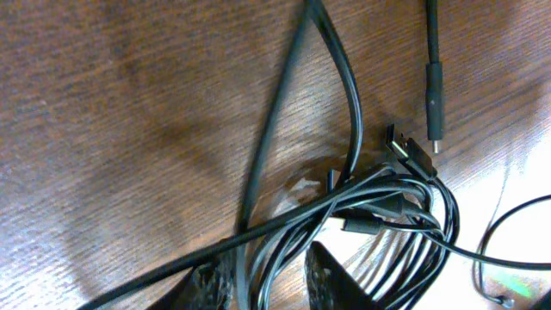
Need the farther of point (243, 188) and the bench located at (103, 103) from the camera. point (243, 188)
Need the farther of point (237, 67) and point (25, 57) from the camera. point (237, 67)
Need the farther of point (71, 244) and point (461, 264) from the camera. point (461, 264)
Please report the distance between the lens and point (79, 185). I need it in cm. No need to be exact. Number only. 8
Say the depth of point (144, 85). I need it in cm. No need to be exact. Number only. 8
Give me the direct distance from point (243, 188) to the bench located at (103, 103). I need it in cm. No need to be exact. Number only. 5
